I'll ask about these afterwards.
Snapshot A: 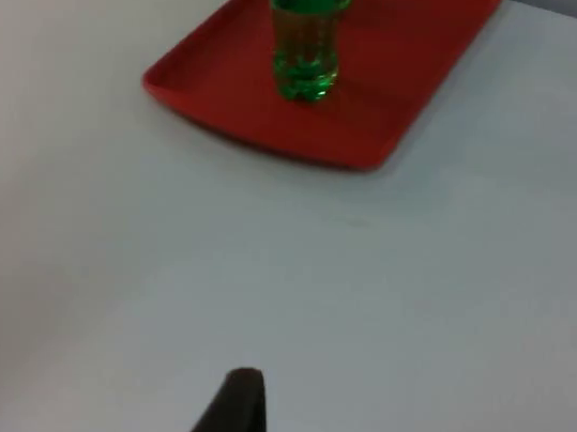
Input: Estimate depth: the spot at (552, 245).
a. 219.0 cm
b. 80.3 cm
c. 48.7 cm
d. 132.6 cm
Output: c.
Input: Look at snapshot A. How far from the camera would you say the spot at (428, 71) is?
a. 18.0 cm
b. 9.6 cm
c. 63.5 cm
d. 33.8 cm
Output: c.
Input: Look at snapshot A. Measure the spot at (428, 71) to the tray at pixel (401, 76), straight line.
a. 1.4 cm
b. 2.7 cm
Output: b.
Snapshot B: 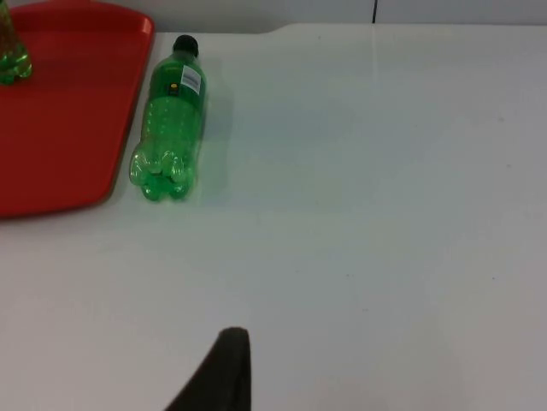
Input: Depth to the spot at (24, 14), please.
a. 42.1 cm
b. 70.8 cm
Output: b.
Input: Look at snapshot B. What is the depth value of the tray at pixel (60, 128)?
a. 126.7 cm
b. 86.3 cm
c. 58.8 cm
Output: c.
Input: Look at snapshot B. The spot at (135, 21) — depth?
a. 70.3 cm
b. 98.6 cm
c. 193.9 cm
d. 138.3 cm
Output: a.
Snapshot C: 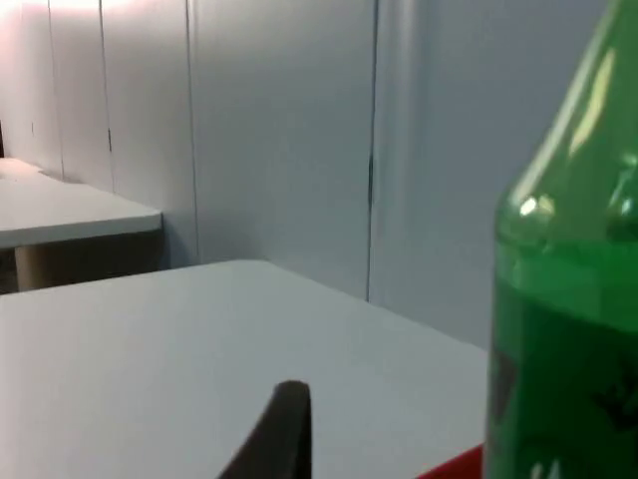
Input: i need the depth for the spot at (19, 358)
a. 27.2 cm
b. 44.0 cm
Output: b.
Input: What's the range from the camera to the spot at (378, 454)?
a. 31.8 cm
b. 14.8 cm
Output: a.
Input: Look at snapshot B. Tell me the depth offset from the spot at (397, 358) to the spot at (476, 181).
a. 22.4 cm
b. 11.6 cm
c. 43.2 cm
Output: b.
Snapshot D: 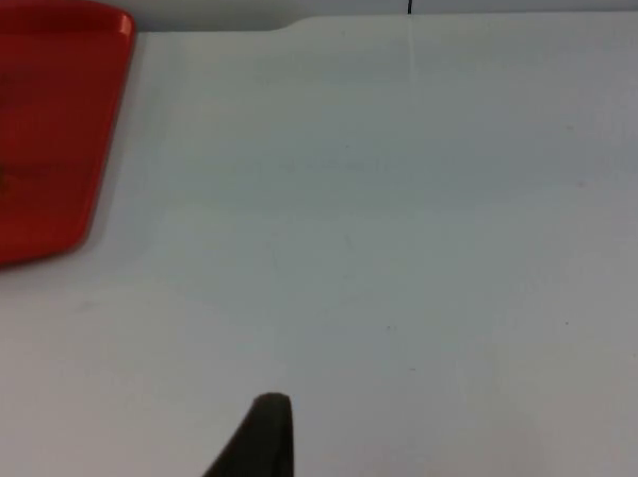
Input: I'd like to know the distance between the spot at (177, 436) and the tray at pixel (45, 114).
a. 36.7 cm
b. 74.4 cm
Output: a.
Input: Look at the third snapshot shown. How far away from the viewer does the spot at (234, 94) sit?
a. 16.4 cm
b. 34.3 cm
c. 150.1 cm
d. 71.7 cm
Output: d.
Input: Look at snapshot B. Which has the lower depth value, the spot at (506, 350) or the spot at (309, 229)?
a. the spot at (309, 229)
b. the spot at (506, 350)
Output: b.
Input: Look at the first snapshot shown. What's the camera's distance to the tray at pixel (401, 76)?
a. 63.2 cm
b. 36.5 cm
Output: a.
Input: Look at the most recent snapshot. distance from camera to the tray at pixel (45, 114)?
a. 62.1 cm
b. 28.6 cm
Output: a.
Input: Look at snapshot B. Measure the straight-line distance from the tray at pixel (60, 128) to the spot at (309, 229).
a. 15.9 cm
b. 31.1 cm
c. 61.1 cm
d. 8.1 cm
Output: b.
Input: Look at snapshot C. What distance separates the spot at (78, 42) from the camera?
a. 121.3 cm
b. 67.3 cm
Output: a.
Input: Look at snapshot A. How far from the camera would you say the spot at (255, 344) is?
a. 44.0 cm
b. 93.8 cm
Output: a.
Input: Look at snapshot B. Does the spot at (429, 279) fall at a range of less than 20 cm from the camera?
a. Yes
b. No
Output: b.
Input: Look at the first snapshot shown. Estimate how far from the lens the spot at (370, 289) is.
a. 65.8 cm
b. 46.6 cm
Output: b.
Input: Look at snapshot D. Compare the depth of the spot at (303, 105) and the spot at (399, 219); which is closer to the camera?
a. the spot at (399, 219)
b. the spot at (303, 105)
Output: a.
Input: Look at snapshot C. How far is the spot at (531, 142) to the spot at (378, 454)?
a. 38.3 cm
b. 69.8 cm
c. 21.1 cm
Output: c.
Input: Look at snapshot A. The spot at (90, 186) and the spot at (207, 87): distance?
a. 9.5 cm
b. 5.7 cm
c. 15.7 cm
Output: c.
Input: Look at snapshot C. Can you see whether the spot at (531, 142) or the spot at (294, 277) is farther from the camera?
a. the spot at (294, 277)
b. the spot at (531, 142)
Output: a.
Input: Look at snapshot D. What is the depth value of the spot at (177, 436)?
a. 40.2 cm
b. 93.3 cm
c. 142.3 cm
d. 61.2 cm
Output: a.
